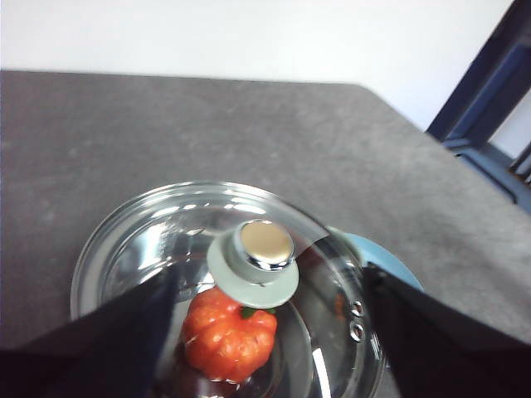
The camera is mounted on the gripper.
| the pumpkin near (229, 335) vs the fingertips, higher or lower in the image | lower |
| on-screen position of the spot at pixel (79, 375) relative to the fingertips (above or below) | below |
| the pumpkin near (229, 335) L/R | left |
